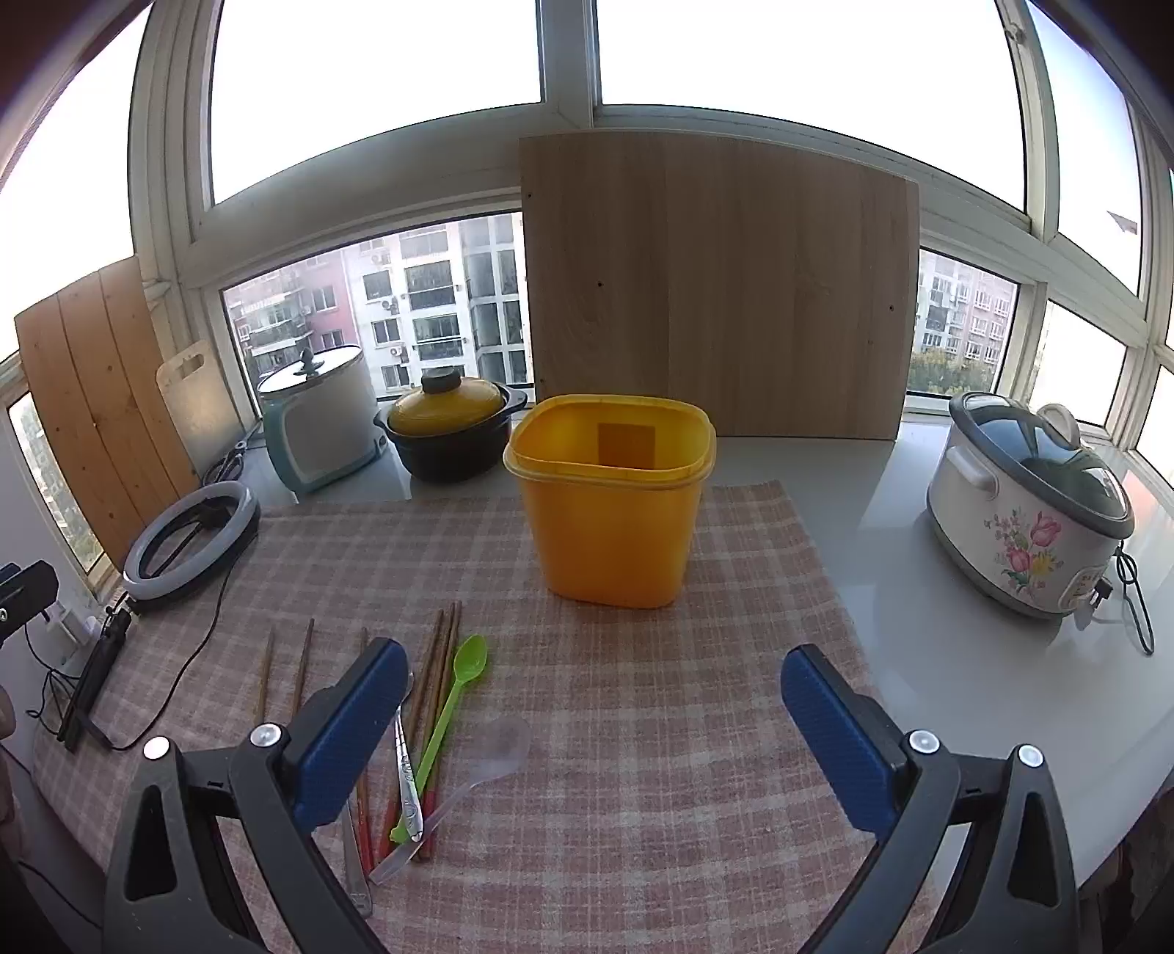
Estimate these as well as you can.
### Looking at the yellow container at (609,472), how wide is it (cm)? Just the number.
12.1

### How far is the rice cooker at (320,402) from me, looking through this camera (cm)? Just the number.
48.8

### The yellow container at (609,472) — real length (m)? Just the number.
0.172

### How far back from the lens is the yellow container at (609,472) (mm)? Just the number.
277

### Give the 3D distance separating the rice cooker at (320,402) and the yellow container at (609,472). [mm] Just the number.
429

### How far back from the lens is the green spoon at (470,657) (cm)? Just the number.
32.5

